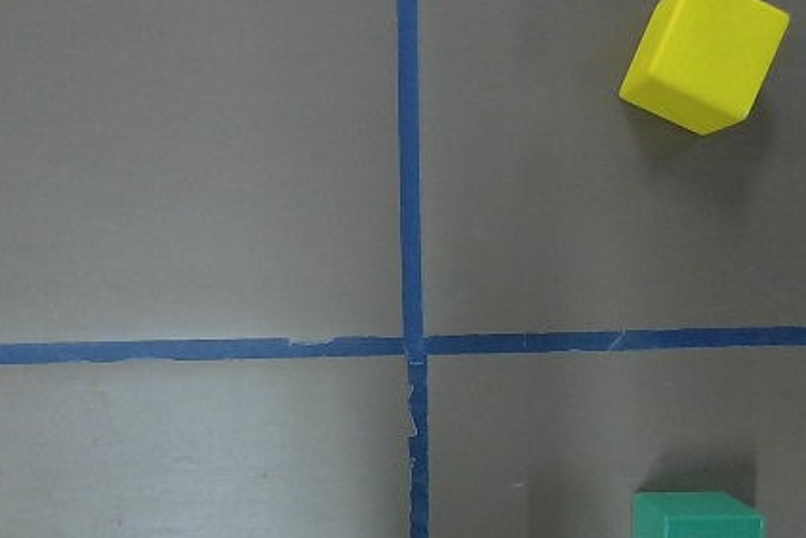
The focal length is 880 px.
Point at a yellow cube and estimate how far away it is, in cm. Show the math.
Pixel: (711, 37)
Edges: (648, 28), (763, 82)
Size in the image = √((763 − 648)² + (82 − 28)²) = 127 px
Actual size ≈ 5.8 cm
Distance from the camera = focal length × actual size ÷ size in the image = 880 × 5.8 ÷ 127 = 40.2 cm
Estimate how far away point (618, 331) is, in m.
0.451
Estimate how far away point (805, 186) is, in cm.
44.8
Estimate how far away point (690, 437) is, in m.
0.462
